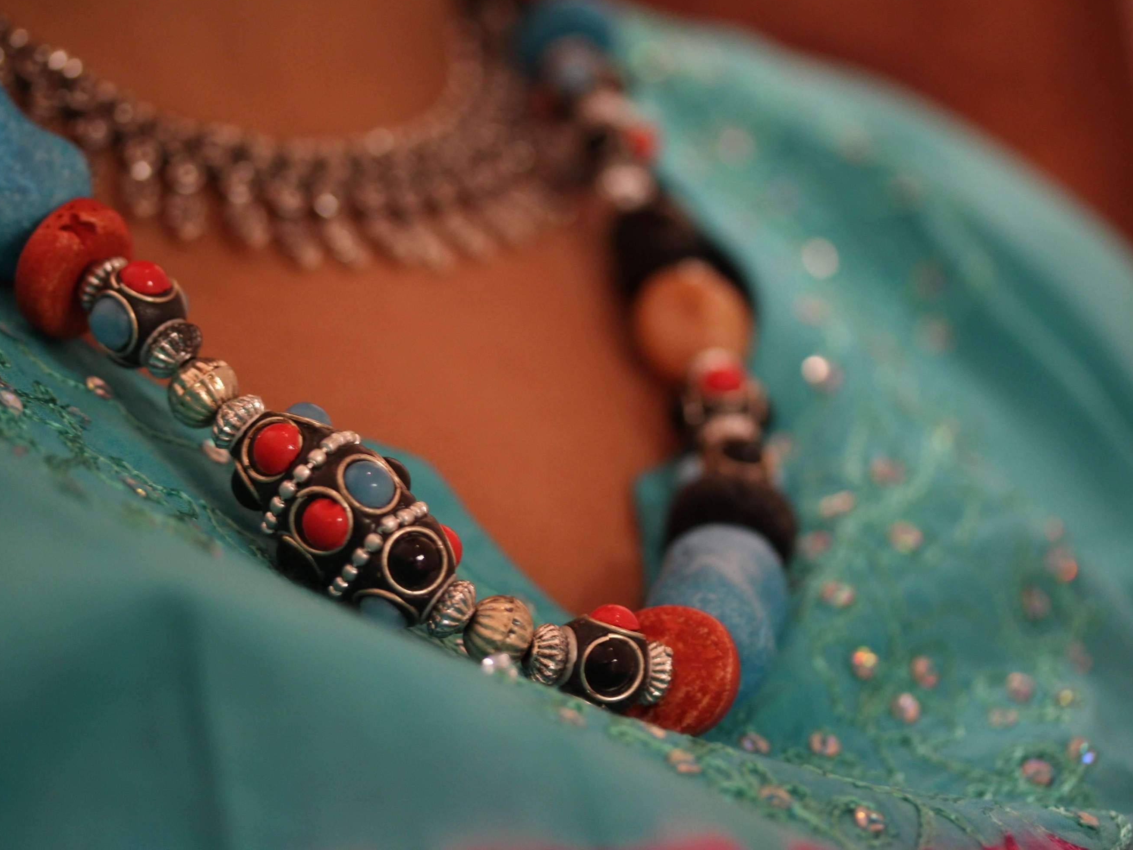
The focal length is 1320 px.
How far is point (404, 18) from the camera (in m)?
0.185
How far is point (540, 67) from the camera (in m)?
0.222
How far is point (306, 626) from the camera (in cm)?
10.3
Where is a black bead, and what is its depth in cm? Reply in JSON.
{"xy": [664, 246], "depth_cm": 19.8}
